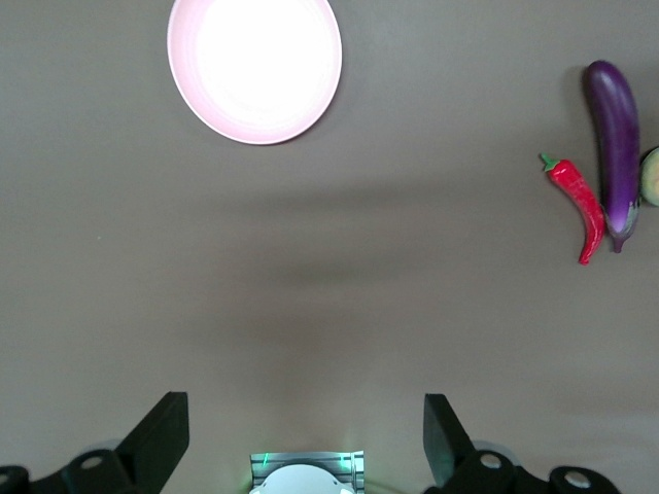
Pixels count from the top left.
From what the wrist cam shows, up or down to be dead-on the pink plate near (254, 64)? up
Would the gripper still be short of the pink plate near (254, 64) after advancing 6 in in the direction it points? yep
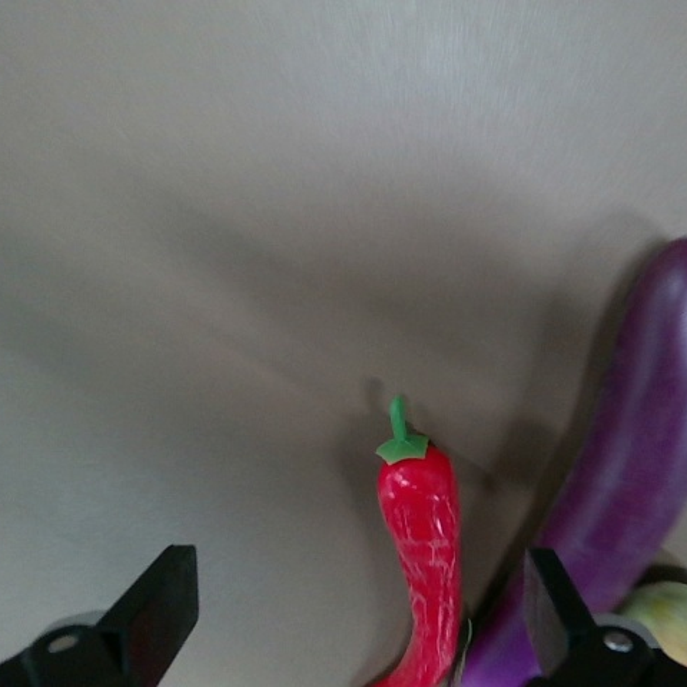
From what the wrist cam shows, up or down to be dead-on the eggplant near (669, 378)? up
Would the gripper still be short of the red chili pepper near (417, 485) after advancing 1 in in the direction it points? yep
